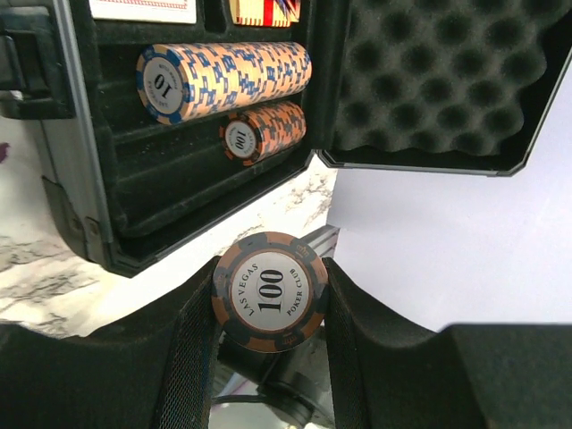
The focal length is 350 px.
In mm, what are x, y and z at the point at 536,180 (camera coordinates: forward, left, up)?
(480, -343, 54)

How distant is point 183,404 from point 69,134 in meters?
0.11

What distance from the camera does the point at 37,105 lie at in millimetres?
121

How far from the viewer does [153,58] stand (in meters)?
0.18

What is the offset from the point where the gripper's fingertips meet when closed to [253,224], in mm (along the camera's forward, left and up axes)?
(223, 31, 12)

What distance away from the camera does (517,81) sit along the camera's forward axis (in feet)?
1.06

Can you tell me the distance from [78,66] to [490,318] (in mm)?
630

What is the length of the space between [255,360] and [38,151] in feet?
0.87

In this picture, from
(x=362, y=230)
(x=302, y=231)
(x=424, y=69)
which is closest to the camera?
(x=424, y=69)

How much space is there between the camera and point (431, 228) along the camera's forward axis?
565 millimetres

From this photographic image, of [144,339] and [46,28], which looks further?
[46,28]

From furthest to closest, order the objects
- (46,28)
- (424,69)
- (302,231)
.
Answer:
1. (302,231)
2. (424,69)
3. (46,28)

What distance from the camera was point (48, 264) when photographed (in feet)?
0.62

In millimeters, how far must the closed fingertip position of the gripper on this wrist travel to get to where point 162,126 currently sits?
102

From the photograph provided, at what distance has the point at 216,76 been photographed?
0.19 metres

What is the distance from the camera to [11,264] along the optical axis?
17.2cm

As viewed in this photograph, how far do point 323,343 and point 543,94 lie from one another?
0.31 meters

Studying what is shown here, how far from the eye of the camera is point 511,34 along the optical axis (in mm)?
305

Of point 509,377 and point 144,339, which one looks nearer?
point 509,377

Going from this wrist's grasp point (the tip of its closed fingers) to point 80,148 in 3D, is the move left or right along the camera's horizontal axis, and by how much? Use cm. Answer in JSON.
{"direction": "left", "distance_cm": 7.4}

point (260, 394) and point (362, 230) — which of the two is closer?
point (260, 394)

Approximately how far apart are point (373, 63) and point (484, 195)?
0.32 metres

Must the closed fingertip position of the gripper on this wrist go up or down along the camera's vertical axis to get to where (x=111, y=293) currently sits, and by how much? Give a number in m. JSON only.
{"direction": "down", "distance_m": 0.031}

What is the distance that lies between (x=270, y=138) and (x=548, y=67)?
0.27 m

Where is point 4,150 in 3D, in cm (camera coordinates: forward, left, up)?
(15.4, 12.7, 3.0)

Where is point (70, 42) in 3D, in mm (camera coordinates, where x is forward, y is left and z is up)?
(116, 73, 59)

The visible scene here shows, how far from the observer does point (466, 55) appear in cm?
31.3
